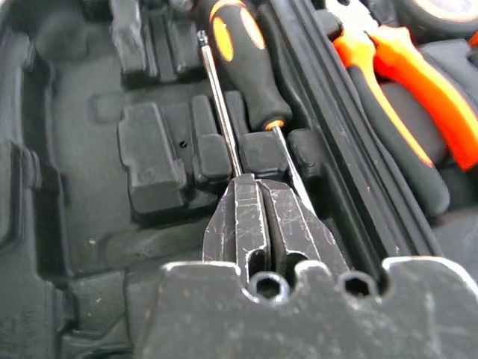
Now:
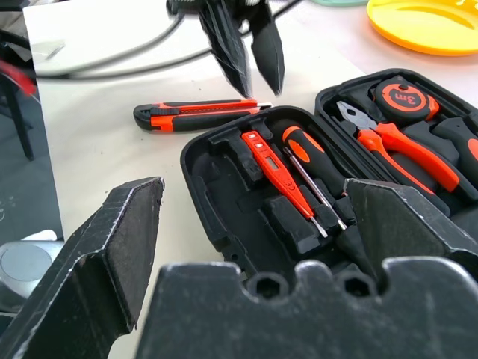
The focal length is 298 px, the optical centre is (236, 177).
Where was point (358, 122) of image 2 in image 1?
[348, 17]
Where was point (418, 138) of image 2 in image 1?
[443, 66]
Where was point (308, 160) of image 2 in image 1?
[230, 56]
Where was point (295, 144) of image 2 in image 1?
[220, 26]
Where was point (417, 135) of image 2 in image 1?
[442, 60]
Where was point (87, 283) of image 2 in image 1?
on the gripper
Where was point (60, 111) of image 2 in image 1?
out of view
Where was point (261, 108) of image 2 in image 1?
out of view
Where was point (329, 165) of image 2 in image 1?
[263, 73]
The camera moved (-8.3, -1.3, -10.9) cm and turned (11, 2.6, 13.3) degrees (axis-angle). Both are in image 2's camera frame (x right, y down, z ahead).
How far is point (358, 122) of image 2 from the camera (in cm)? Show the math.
In image 1: (348, 17)
Lens distortion: small
Corrected for the turn = (348, 17) rotated by (-11, -2.6, -13.3) degrees = (295, 68)
Parallax in x = 295 - 358 = -63 px
Pixels from centre = 295 - 236 = 59 px
Depth = (focal length × move right - pixels from centre × move ahead) / parallax = (298 × (-8.3) - 59 × (-10.9)) / (-63) = (-2473.4 - (-643.1)) / (-63) = -1830.3 / (-63) = 29.1 cm
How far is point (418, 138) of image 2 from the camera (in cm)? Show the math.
In image 1: (443, 66)
Lens distortion: small
Corrected for the turn = (443, 66) rotated by (-11, -2.6, -13.3) degrees = (390, 91)
Parallax in y = 91 - 138 = -47 px
Pixels from centre = 91 - 177 = -86 px
Depth = (focal length × move down - pixels from centre × move ahead) / parallax = (298 × (-1.3) - (-86) × (-10.9)) / (-47) = (-387.4 - 937.4) / (-47) = -1324.8 / (-47) = 28.2 cm
